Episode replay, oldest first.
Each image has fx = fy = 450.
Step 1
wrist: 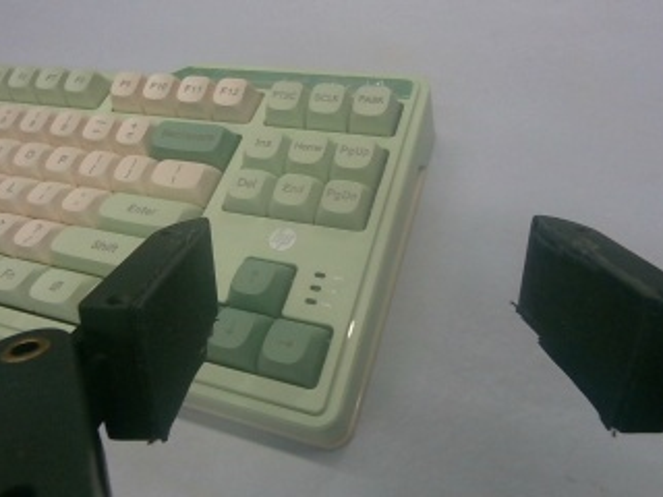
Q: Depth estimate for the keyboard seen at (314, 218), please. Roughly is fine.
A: It's 0.16 m away.
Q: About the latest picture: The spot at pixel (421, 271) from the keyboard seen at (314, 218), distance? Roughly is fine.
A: Somewhere around 0.05 m.
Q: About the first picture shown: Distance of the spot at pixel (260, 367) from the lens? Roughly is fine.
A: Approximately 0.14 m.
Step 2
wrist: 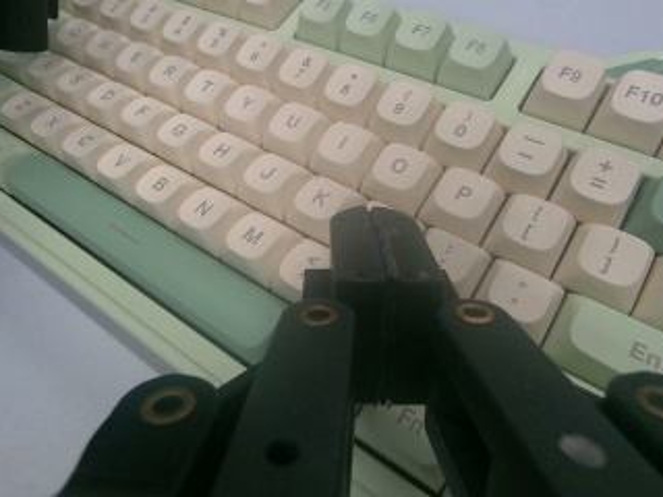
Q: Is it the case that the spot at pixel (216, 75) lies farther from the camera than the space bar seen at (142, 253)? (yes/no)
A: yes
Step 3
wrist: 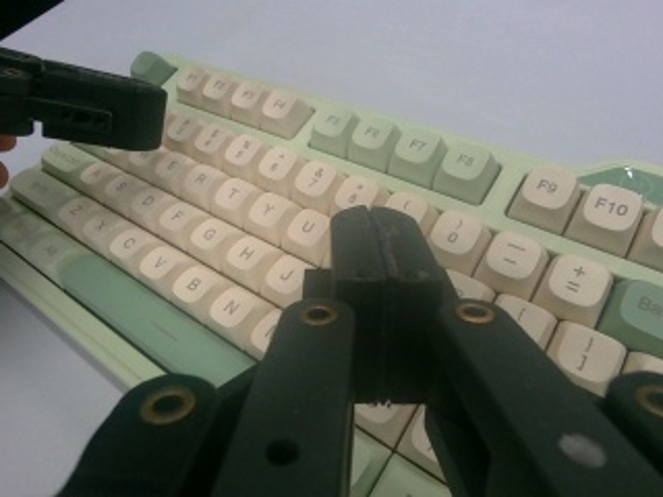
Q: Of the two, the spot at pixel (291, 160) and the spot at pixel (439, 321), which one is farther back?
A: The spot at pixel (291, 160), it's more distant.
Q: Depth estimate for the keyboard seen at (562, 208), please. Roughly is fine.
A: Roughly 0.14 m.
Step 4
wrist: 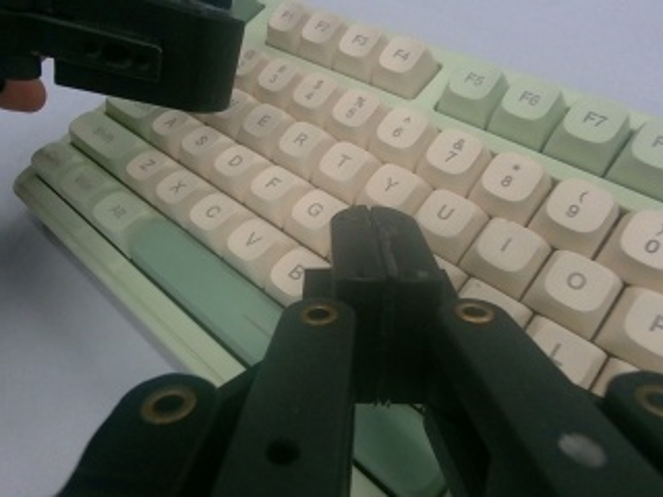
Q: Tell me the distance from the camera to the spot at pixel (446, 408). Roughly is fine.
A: It's roughly 0.07 m from the lens.
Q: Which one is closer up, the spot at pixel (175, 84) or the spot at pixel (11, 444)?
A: It looks like the spot at pixel (175, 84) is nearer.
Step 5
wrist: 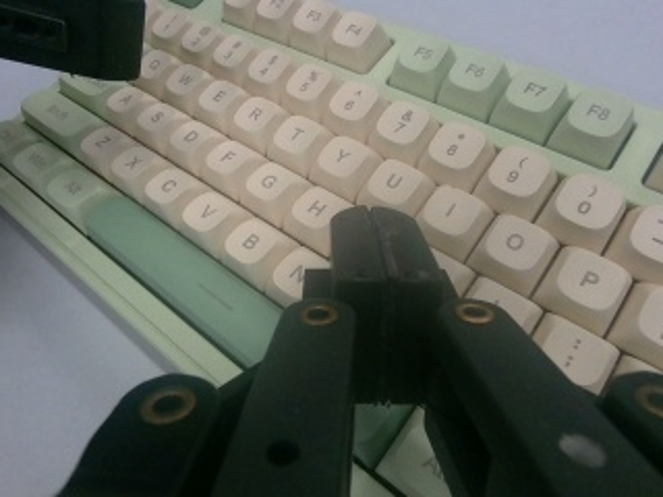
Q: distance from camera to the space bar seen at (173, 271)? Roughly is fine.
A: 0.13 m.
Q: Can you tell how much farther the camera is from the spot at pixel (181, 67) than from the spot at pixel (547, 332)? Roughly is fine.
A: Depth difference is 0.07 m.
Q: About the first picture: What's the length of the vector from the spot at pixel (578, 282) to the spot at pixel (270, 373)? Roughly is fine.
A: Approximately 0.09 m.
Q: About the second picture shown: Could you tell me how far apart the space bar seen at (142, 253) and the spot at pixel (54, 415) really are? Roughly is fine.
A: I'd say 0.06 m.
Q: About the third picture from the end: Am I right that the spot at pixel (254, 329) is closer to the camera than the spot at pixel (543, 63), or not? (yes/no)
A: yes
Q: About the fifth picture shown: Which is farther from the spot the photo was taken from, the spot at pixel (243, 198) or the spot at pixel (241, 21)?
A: The spot at pixel (241, 21) is deeper.
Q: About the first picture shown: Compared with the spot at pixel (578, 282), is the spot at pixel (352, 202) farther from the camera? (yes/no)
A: yes
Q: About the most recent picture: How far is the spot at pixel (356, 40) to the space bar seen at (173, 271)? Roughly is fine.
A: The distance is about 0.10 m.
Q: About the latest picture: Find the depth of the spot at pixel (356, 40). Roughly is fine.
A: Approximately 0.16 m.
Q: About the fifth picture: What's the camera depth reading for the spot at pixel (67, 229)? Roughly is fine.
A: The depth is 0.15 m.
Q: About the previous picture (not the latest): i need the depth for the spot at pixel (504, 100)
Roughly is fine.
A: It's roughly 0.14 m from the lens.
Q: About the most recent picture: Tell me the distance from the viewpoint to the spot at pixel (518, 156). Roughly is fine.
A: It's 0.12 m away.
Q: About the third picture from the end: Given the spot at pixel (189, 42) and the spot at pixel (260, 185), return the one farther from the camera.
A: The spot at pixel (189, 42) is the more distant one.
